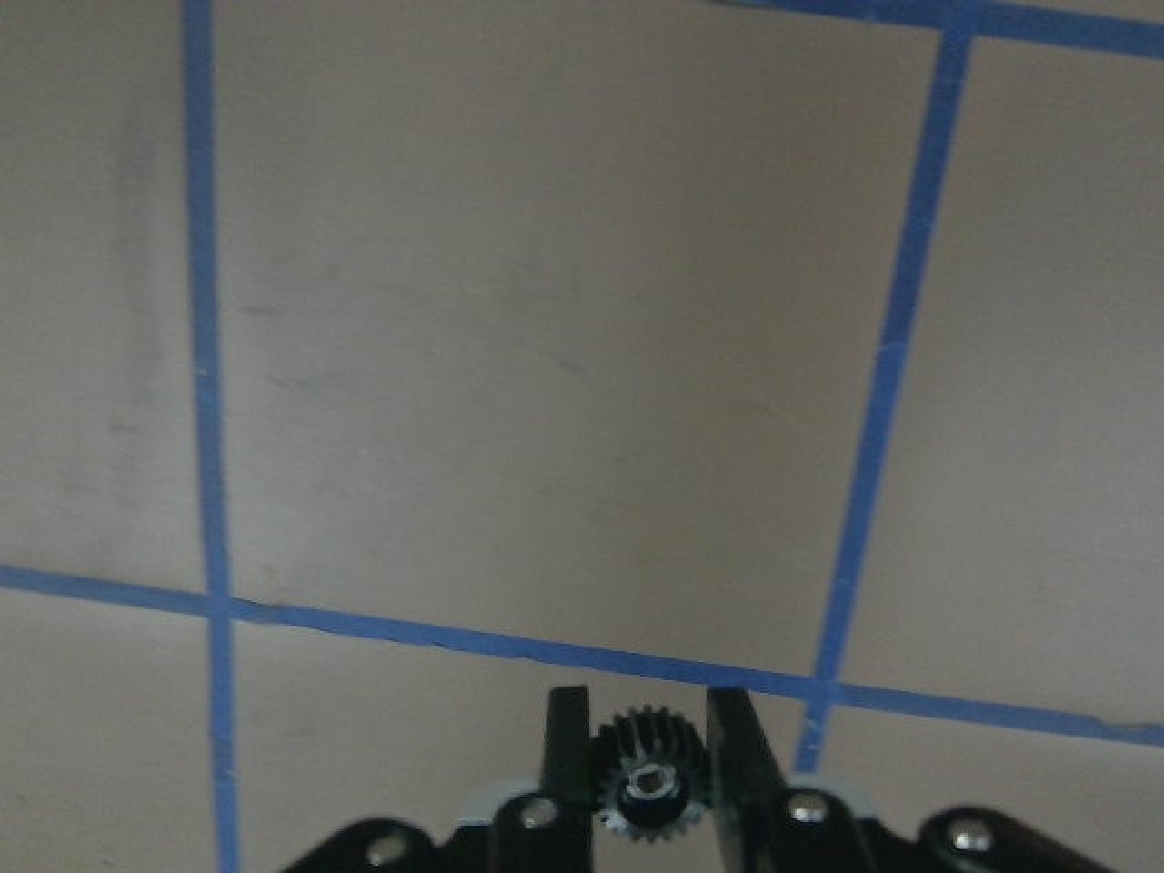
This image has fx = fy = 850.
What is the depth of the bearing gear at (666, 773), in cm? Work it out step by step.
Physical size ≈ 1.7 cm
Endpoints: (593, 779), (707, 770)
Size in pixels = √((707 - 593)² + (779 - 770)²) = 114 px
Distance = focal length × physical size / size in pixels = 850 × 1.7 / 114 = 12.7 cm
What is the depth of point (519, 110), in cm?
27.3
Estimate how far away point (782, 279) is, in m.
0.284
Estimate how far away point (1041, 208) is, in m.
0.272
